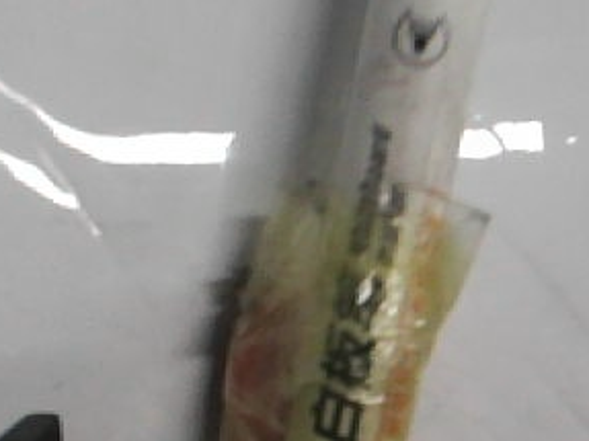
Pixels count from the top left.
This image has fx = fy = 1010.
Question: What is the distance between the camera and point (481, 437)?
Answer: 159 mm

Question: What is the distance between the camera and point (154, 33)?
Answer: 130 mm

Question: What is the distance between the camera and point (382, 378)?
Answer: 122 mm

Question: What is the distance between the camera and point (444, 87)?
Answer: 120 mm

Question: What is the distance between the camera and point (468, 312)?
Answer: 154 mm

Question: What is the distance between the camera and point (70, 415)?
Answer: 135 mm

